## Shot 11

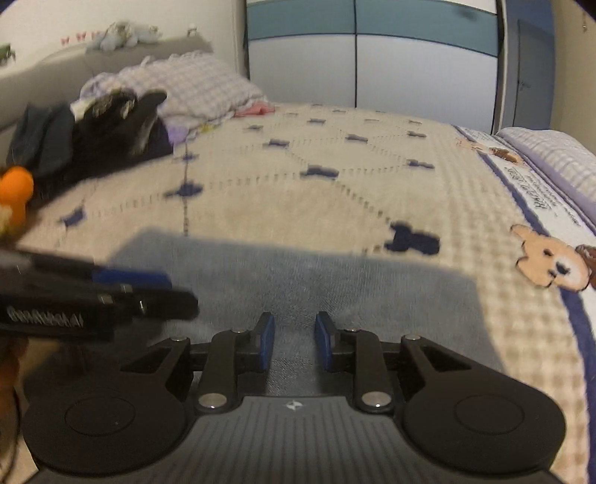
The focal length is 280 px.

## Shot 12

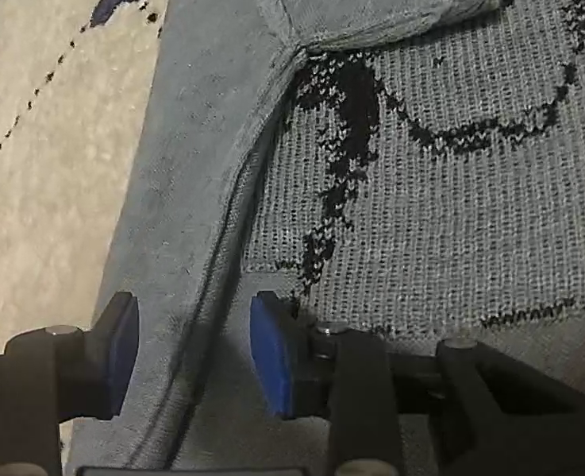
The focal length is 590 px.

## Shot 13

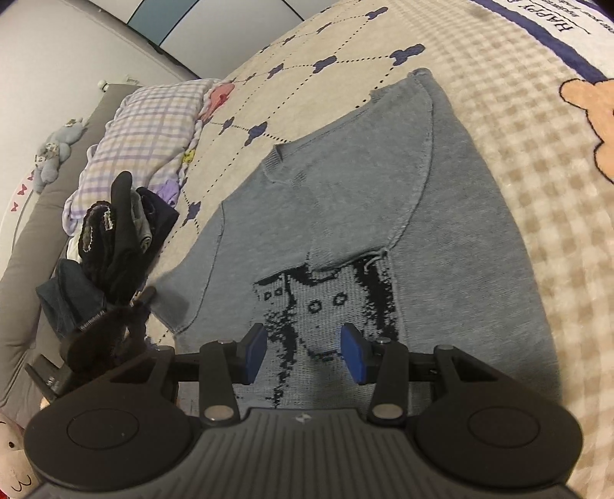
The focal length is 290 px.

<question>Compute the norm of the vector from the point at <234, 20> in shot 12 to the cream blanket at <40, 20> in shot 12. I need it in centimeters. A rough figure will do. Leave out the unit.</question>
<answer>22</answer>
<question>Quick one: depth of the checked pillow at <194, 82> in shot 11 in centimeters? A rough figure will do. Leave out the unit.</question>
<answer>78</answer>
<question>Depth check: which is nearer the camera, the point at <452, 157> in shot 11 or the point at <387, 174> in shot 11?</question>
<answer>point at <387, 174> in shot 11</answer>
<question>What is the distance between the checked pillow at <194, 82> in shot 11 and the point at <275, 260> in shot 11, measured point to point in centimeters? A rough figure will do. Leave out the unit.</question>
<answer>90</answer>
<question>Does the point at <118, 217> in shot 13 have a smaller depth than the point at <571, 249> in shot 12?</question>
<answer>no</answer>
